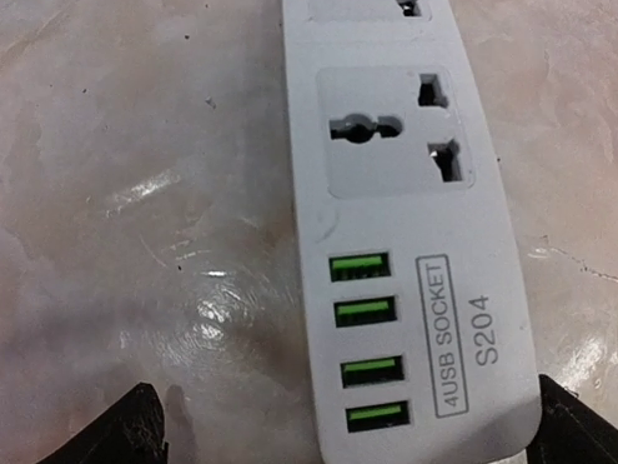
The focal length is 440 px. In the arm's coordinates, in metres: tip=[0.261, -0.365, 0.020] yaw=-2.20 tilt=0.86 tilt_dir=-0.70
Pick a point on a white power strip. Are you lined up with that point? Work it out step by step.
White power strip: pixel (422, 350)
Going straight down, the gripper lands at: (341, 408)
Error right in the picture ≈ 0.014 m
Error up in the picture ≈ 0.013 m
Picture right, in the arm's axes = (cos(yaw), sin(yaw)) = (cos(-2.20), sin(-2.20)) = (-0.589, -0.808)
Picture up, in the arm's axes = (-sin(yaw), cos(yaw)) = (0.808, -0.589)
Move = error right * picture right + error up * picture up = 0.014 * (-0.589, -0.808) + 0.013 * (0.808, -0.589) = (0.002, -0.019) m
Target = tip + move = (0.261, -0.365) + (0.002, -0.019) = (0.263, -0.384) m
Length of the move = sqrt(0.002^2 + (-0.019)^2) = 0.019 m
Lined up (within 0.02 m)? 0.019 < 0.02, so yes
